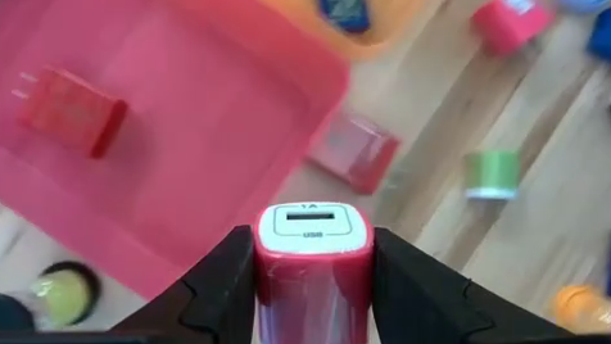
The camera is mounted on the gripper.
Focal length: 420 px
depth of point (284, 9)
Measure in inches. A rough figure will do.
Roughly 13 inches from the viewpoint.
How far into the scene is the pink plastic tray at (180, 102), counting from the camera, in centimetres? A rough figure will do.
Roughly 31 centimetres from the viewpoint.
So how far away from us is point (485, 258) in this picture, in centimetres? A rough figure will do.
33 centimetres or so.
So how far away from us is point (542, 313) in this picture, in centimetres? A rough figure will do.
Looks like 34 centimetres.
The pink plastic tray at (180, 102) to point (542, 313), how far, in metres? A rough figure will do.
They're about 0.33 metres apart.
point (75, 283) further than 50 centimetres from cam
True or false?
false
